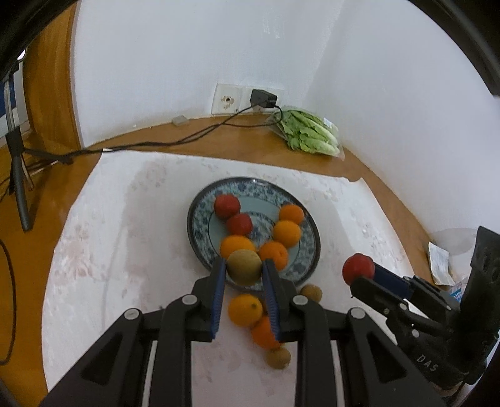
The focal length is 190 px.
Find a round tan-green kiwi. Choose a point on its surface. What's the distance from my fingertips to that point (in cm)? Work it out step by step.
Where the fingertips would meet: at (241, 264), depth ≈ 13.1 cm
Round tan-green kiwi: at (243, 266), depth ≈ 11.5 cm
Forward = object depth - fingertip depth = 11.5 - 13.1 = -1.6 cm
Right of the fingertips ≈ 0.1 cm
Down from the fingertips ≈ -0.2 cm
Straight-line distance = sqrt(forward^2 + right^2 + down^2) = sqrt((-1.6)^2 + 0.1^2 + (-0.2)^2) = 1.6 cm
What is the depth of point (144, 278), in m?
0.173
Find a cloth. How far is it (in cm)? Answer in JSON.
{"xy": [124, 219], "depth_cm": 20.7}
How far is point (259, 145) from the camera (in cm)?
41.4
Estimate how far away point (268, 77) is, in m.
0.460
